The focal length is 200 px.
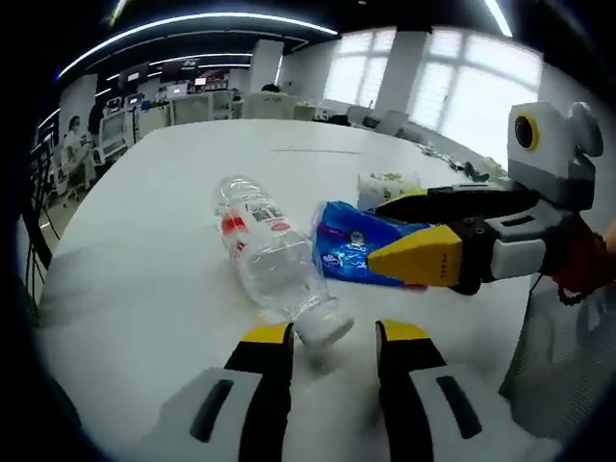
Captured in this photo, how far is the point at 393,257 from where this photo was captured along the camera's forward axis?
0.318ft

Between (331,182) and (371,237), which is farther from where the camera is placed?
(331,182)

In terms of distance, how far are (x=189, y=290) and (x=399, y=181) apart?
0.264m

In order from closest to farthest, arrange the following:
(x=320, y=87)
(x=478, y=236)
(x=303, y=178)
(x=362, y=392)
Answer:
(x=478, y=236) → (x=362, y=392) → (x=303, y=178) → (x=320, y=87)

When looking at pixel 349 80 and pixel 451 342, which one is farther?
pixel 349 80

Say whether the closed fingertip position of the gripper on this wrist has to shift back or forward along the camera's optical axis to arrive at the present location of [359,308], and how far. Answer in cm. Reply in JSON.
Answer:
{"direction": "forward", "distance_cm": 3.8}

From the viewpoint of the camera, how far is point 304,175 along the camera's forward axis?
1.149 feet

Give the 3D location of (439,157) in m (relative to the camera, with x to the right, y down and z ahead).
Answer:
(0.727, -0.528, 1.131)

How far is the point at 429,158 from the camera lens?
954mm

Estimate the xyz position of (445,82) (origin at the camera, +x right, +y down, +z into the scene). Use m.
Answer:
(1.513, -2.023, 1.749)

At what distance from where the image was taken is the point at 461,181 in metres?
0.753

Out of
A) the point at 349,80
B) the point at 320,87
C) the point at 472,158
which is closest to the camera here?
the point at 472,158

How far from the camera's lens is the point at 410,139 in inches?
88.52

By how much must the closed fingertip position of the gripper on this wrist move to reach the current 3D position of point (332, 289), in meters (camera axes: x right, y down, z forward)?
(0.006, -0.006, 0.048)

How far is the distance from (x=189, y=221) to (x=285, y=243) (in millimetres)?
152

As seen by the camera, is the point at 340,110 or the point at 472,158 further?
the point at 340,110

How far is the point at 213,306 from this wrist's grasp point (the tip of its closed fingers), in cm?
8.6

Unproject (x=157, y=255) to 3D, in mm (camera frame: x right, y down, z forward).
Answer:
(-168, 18, 147)

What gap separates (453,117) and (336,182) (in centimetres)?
257.5

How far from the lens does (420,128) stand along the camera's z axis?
7.584 feet

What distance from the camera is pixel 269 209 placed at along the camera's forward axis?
0.145 m

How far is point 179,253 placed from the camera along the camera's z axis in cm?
15.8

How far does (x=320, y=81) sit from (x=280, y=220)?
517.5 centimetres

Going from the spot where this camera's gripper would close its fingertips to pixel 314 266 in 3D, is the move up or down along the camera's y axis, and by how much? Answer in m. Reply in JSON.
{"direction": "up", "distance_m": 0.032}

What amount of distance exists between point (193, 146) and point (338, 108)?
401.2 cm

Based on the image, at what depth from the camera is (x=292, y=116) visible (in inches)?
70.19

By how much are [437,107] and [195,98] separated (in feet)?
9.003
